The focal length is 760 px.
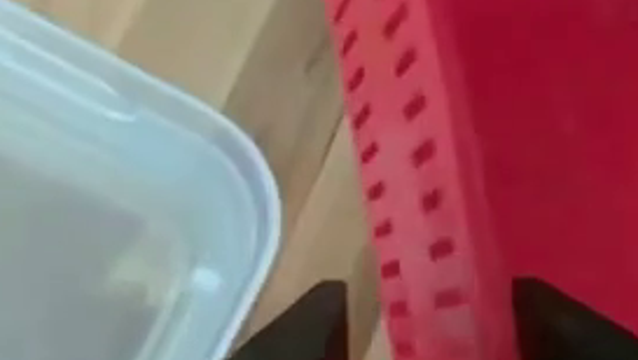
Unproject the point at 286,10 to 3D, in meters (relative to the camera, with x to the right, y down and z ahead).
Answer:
(-0.012, -0.067, 0.300)

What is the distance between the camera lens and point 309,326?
8.8 centimetres

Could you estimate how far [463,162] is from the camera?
107mm

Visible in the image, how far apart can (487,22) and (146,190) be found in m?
0.139

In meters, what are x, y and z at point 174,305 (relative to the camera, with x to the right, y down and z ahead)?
(-0.050, 0.044, 0.270)

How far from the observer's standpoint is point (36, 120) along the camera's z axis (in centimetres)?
27.0

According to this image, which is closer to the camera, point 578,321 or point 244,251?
point 578,321

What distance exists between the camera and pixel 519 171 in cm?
19.0

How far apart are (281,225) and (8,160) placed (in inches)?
3.82

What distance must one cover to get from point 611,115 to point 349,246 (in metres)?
0.117

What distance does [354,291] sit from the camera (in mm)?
287

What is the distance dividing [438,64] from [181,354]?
0.187 meters

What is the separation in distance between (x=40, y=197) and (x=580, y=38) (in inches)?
7.24

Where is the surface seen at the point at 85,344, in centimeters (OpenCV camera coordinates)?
(-7.9, 5.6, 26.1)

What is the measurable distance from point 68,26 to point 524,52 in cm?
16.6

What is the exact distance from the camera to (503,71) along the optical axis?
7.74 inches

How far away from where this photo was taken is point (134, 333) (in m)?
0.265

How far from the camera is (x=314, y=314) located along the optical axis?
0.304ft

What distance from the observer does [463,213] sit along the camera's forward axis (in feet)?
0.345
